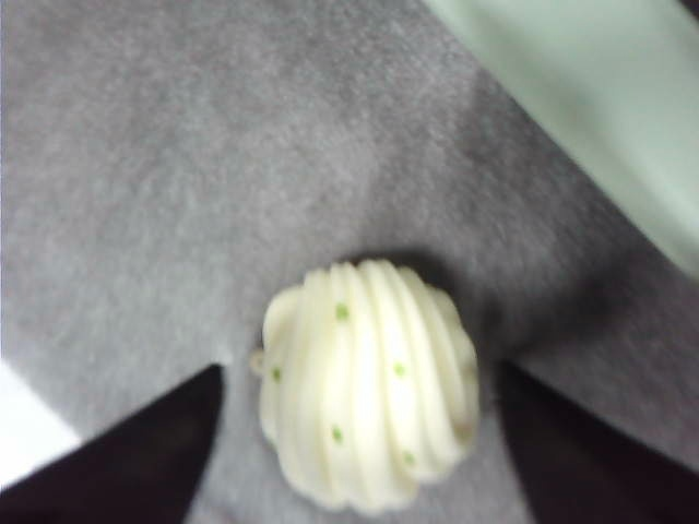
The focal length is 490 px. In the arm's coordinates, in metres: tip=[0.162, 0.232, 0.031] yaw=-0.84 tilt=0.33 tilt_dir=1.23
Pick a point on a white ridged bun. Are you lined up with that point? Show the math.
White ridged bun: at (366, 382)
Where the gripper would land: (362, 378)
Gap right in the image: about 0.003 m
Gap up in the image: about 0.005 m
Image right, in the arm's axes = (cos(yaw), sin(yaw)) = (cos(-0.84), sin(-0.84)) = (0.667, -0.745)
Image up, in the arm's axes = (-sin(yaw), cos(yaw)) = (0.745, 0.667)
Move = gap right * image right + gap up * image up = 0.003 * (0.667, -0.745) + 0.005 * (0.745, 0.667) = (0.006, 0.001) m
Target = tip + move = (0.162, 0.232) + (0.006, 0.001) = (0.168, 0.233) m
Length of the move = sqrt(0.006^2 + 0.001^2) = 0.006 m
Lined up (within 0.02 m)? 0.006 < 0.02, so yes
